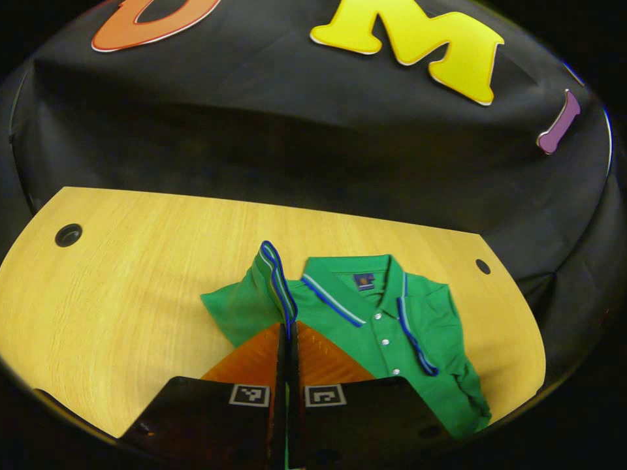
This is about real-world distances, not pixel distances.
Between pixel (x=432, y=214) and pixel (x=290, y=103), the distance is 41.9 centimetres.
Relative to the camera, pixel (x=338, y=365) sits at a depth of 8.8 centimetres.
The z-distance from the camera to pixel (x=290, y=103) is 23.4 centimetres.
